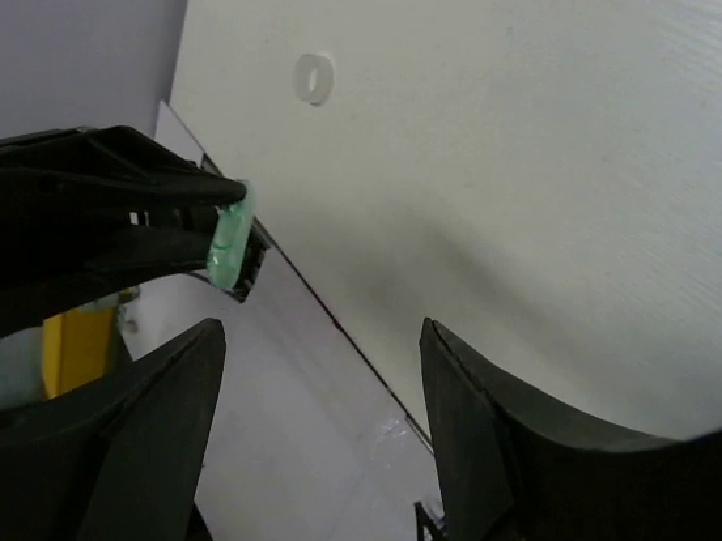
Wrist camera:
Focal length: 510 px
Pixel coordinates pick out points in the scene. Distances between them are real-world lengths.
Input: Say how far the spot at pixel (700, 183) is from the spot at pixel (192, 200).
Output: 29.6 centimeters
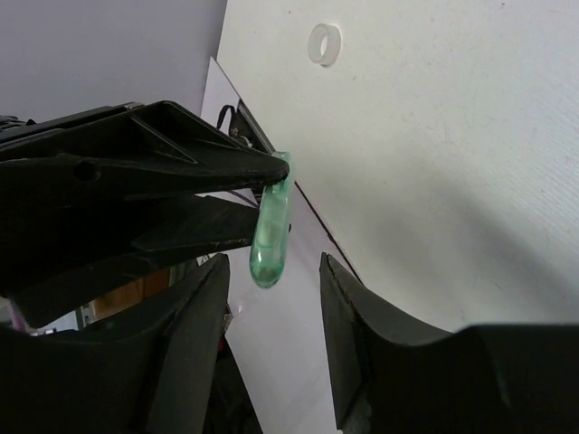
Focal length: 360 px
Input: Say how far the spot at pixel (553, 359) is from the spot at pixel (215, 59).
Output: 92.9 centimeters
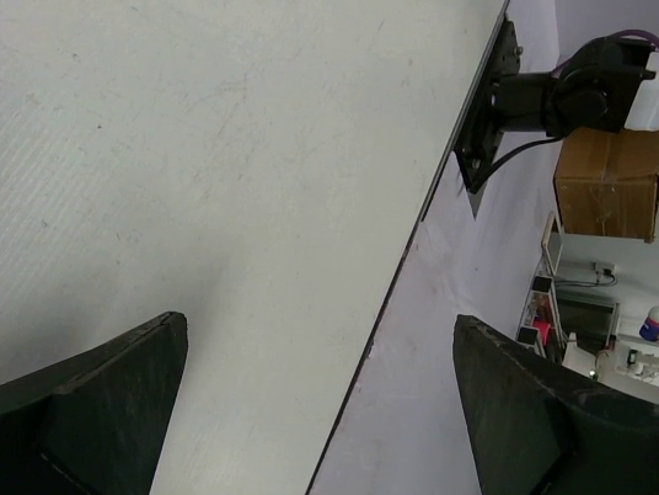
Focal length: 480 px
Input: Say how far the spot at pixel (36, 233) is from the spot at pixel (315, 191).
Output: 17.2 centimeters
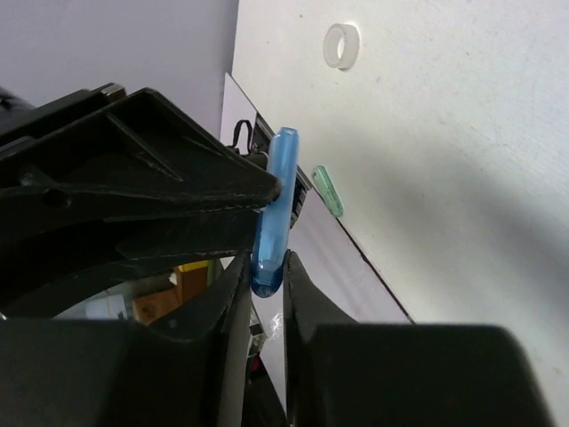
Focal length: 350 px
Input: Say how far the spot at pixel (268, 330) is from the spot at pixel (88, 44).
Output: 73.9 centimeters
